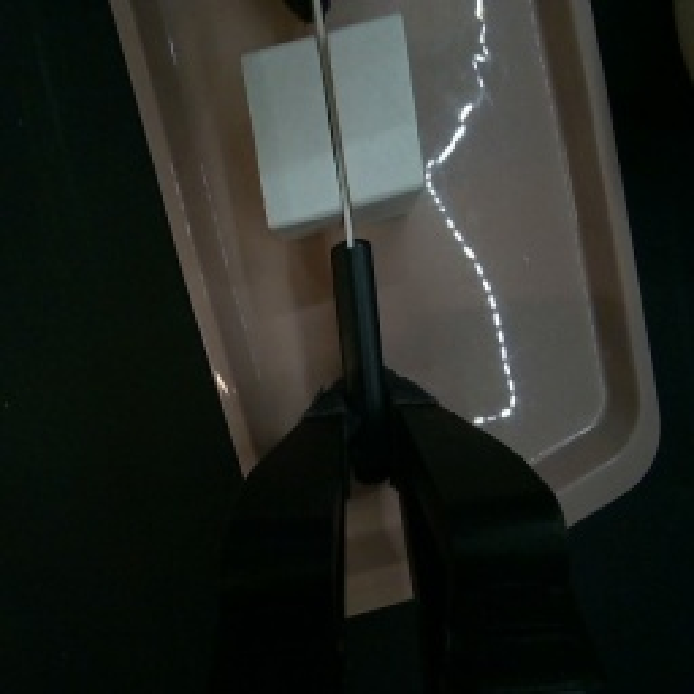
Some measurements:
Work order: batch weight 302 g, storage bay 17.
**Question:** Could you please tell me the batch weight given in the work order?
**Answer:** 302 g

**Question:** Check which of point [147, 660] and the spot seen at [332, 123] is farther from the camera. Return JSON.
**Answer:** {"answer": "point [147, 660]"}

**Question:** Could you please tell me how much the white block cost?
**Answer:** I'm sorry, but the photo can't tell me what the white block cost.

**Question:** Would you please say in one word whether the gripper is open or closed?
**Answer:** Closed

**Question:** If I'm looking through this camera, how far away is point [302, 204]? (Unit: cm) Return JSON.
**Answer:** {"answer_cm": 11.5}

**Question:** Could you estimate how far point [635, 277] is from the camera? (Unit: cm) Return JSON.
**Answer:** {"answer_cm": 15.5}

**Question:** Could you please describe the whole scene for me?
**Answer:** A pinkish tray with rounded corners rests on a very dark surface, and a pale, square-edged block sits inside it. A dark gripper reaches in from the bottom of the view, at a black rod-like part with a thin metallic piece extending over the block. A wavy, dashed line of bright light shows on the right side of the tray.

